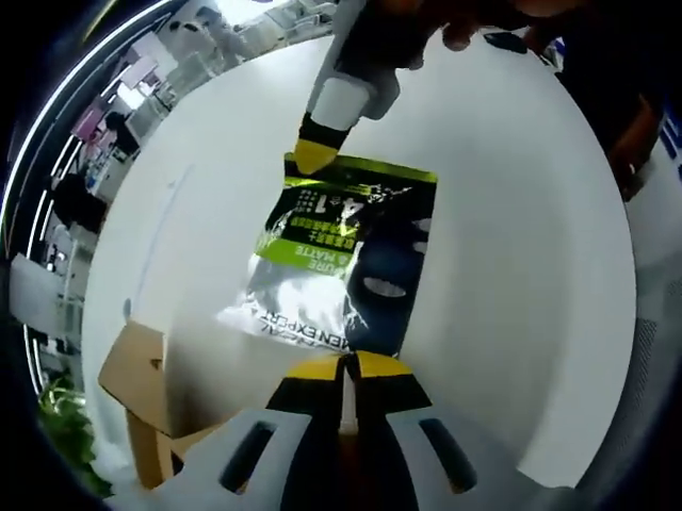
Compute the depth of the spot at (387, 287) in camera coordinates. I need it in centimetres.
13.3 centimetres

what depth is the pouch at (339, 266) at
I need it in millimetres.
145 millimetres

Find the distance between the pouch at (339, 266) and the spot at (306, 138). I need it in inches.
3.2 inches

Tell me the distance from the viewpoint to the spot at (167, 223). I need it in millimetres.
228 millimetres

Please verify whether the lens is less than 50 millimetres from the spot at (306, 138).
no

